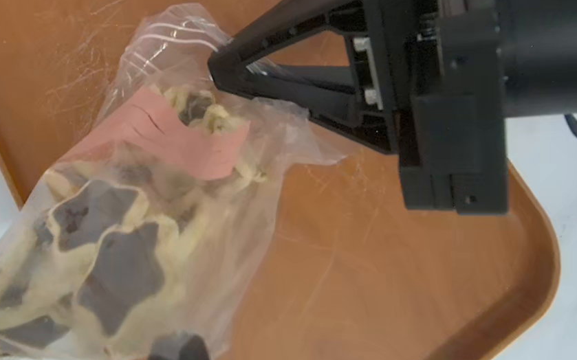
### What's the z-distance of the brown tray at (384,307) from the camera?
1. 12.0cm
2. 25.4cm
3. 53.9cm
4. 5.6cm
2

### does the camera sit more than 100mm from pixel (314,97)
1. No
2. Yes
2

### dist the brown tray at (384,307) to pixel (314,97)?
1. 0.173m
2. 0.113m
2

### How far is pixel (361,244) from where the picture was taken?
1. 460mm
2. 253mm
2

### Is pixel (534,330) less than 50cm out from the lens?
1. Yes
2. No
1

